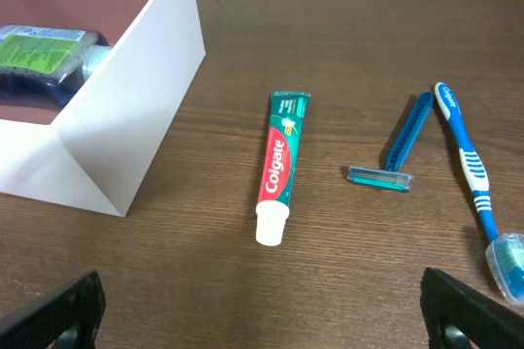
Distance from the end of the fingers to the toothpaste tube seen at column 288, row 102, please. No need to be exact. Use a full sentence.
From the end effector fingertips to the toothpaste tube seen at column 288, row 102 it is 8 in.
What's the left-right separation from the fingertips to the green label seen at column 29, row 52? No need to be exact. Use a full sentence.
I need to move sideways to line up with the green label seen at column 29, row 52, and the move is 7 in to the left.
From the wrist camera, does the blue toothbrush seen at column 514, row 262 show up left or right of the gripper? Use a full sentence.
To line up with the blue toothbrush seen at column 514, row 262, the gripper must shift right.
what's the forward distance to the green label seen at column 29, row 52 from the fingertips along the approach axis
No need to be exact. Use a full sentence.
For the fingertips to be even with the green label seen at column 29, row 52, the arm must advance 8 in.
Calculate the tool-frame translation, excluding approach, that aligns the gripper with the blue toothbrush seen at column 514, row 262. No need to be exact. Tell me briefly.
Shift 6 in to the right and 2 in down.
